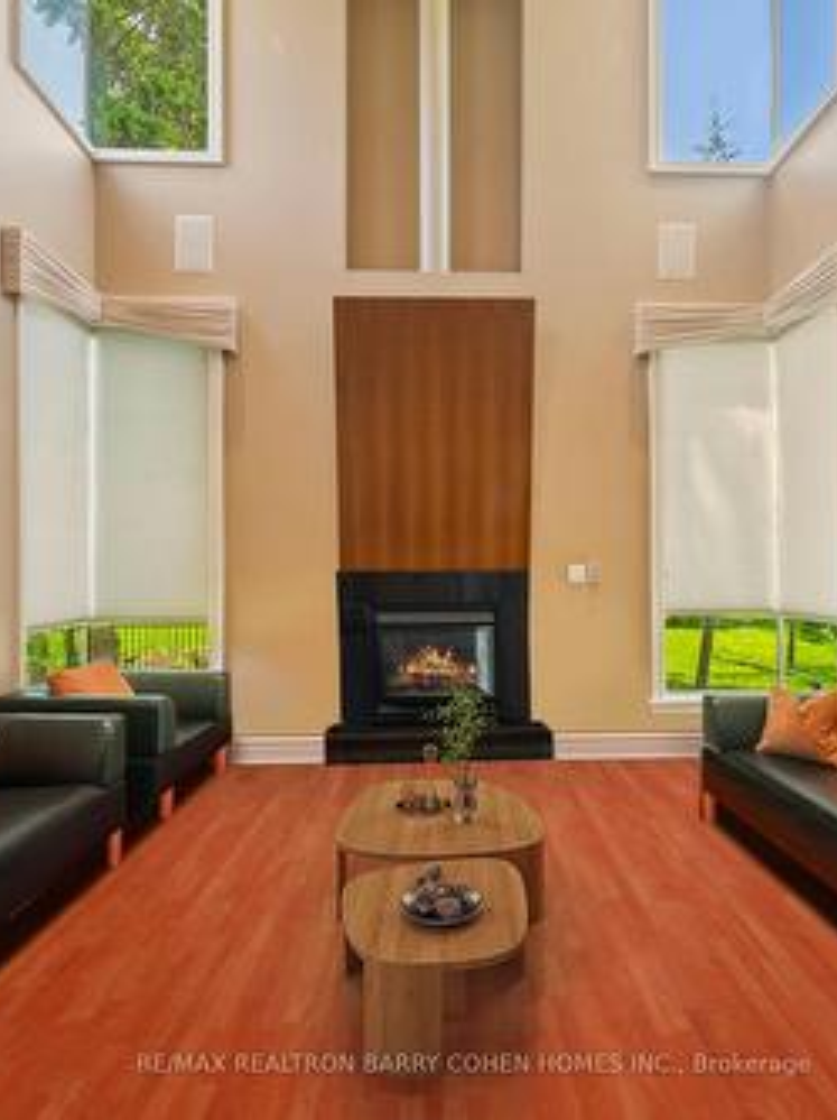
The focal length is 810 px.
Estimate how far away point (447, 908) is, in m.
2.28
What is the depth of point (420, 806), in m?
3.27
